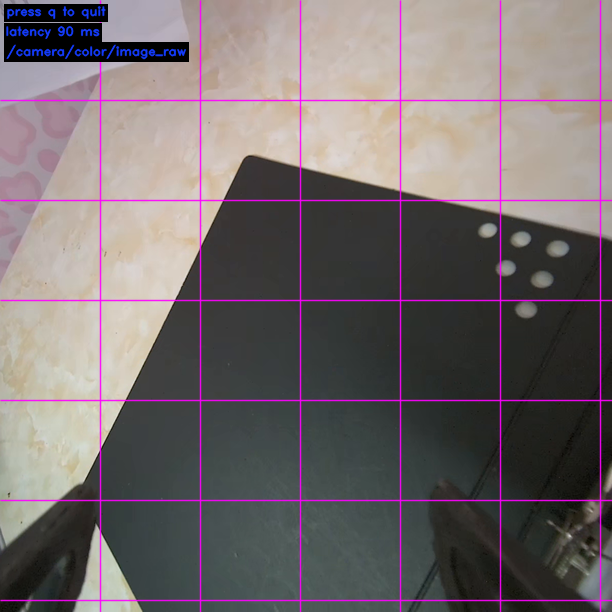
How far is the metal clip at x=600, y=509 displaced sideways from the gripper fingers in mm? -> right by 129 millimetres
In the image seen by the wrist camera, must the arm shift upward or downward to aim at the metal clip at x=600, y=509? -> down
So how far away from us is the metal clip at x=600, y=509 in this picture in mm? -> approx. 129 millimetres
